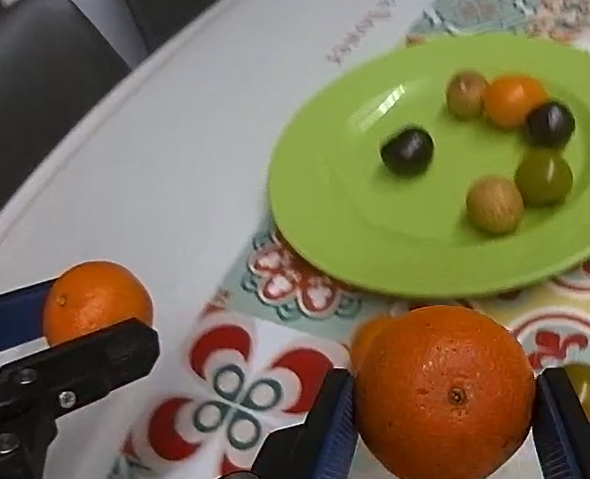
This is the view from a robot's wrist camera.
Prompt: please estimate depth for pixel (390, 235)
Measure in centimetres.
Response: 26.1 cm

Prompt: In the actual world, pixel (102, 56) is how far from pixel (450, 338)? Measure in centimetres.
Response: 87.8 cm

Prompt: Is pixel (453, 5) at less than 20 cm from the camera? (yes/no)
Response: no

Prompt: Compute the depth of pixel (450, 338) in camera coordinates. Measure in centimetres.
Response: 10.7 cm

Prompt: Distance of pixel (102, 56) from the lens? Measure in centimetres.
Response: 84.1 cm

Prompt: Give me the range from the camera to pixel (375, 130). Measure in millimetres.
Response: 327 mm

